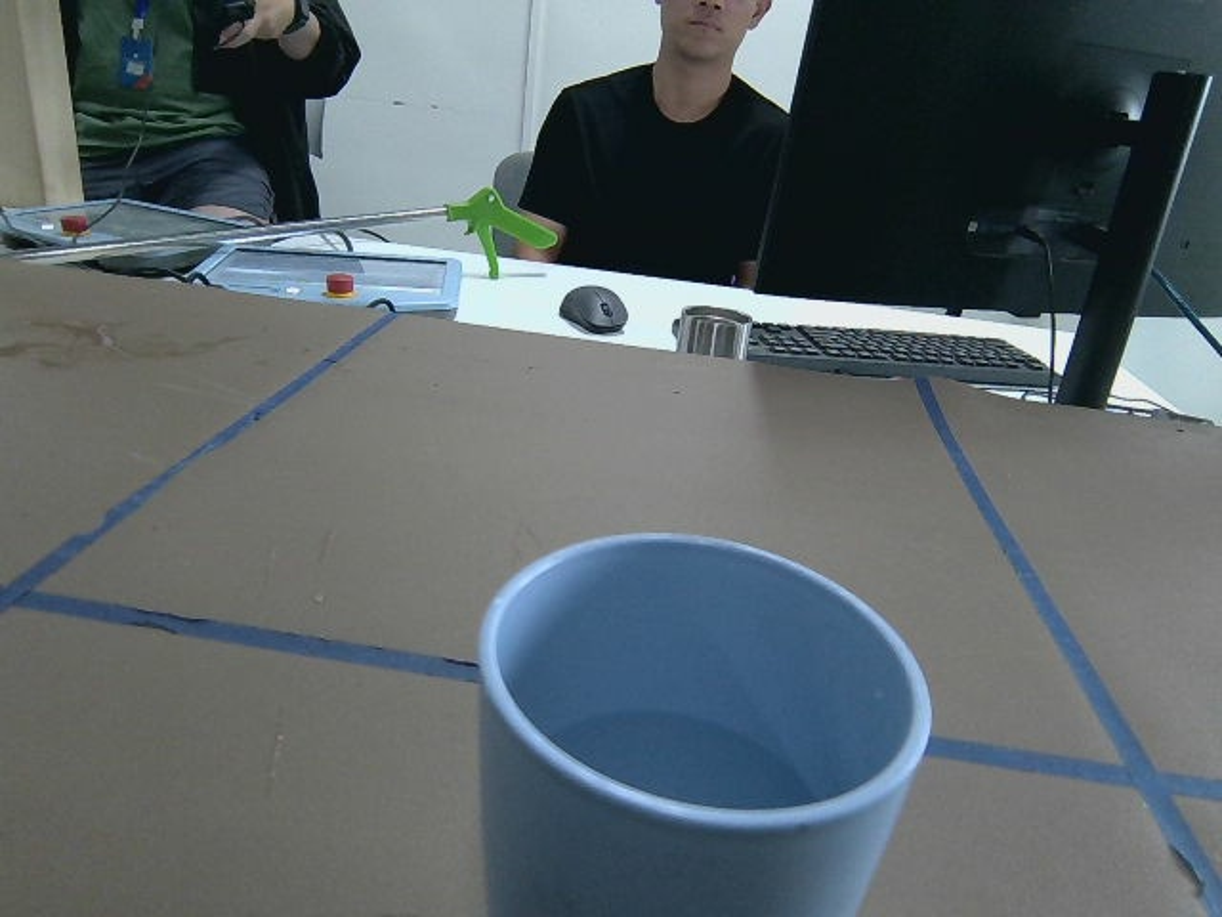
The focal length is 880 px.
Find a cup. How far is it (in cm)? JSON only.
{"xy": [707, 717], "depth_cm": 20.2}
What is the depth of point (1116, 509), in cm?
49.1
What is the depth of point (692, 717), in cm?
20.4
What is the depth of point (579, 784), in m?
0.124
